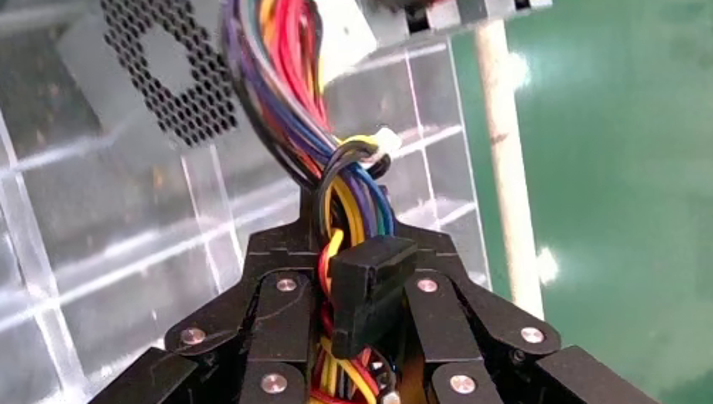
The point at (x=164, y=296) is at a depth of 397 mm.
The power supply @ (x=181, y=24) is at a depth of 248 mm.
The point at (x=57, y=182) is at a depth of 344 mm.
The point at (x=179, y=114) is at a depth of 287 mm.
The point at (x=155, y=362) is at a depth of 98 mm.
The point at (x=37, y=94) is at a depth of 332 mm.
